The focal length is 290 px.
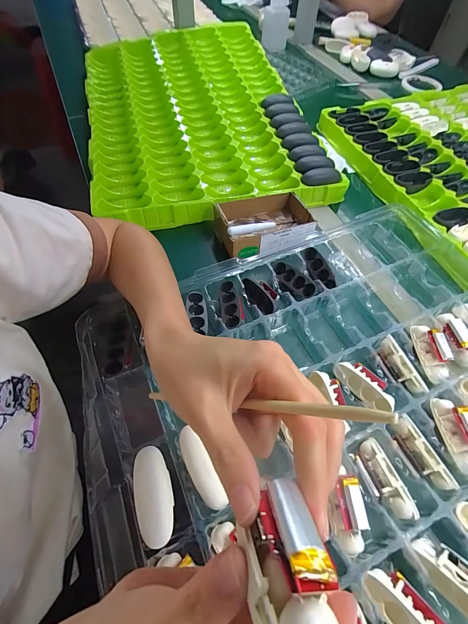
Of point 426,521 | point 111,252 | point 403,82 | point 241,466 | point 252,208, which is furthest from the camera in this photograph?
point 403,82

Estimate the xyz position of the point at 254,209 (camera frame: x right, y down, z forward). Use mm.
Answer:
(30, -153, 432)

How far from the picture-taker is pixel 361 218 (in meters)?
0.405

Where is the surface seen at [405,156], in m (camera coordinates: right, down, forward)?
(0.297, -0.270, 0.501)

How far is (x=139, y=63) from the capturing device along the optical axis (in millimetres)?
632

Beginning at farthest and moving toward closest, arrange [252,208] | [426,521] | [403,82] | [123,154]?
1. [403,82]
2. [123,154]
3. [252,208]
4. [426,521]

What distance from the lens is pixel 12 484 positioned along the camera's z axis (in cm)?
21.5

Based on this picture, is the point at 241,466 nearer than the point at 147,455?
Yes

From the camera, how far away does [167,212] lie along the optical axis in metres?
0.402

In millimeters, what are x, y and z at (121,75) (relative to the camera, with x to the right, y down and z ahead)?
(-234, -491, 601)

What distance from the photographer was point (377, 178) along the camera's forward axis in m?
0.490

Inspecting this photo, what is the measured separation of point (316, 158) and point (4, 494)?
54.3 cm

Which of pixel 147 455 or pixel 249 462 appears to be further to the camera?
pixel 147 455

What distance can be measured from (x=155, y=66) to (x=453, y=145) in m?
0.610

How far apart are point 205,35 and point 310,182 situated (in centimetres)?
57.0

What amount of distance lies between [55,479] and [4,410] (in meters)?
0.115

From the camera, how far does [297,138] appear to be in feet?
1.585

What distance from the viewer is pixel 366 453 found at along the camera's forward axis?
0.263 m

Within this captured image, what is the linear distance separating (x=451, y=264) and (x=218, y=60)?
642 mm

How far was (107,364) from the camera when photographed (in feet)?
0.960

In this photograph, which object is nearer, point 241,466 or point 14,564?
point 241,466

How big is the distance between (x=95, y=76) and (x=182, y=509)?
796mm

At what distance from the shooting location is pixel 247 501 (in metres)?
0.108
